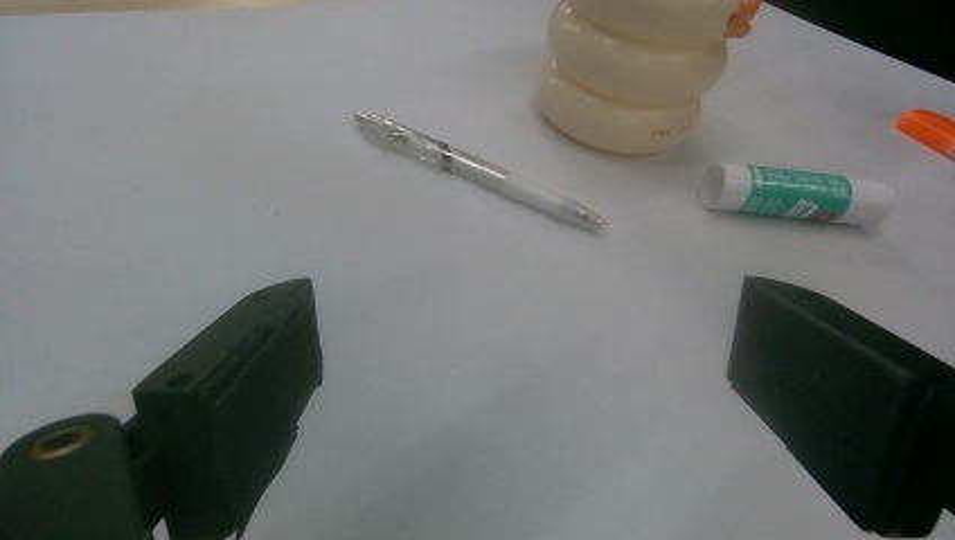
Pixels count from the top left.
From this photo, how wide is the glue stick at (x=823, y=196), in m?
0.023
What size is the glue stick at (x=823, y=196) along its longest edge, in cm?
9.9
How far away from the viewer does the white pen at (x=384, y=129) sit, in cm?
26.7
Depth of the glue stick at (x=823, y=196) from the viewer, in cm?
25.3
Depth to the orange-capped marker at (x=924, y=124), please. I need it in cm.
35.9
